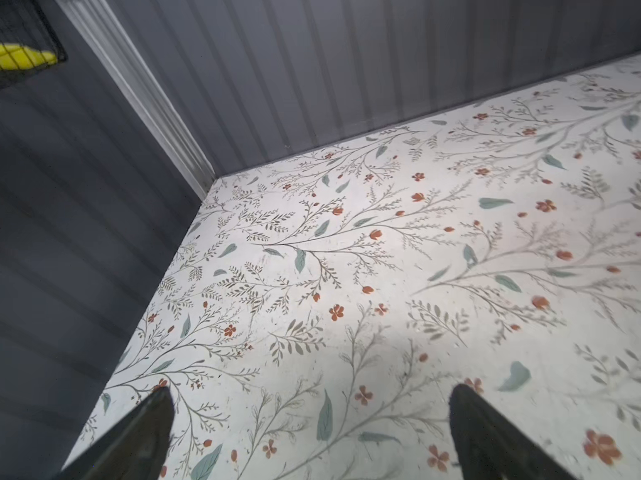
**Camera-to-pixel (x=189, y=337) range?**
13.1 inches

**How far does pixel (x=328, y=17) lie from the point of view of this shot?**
17.0 inches

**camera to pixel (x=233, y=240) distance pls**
16.9 inches

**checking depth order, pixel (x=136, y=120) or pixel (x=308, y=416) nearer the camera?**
pixel (x=308, y=416)

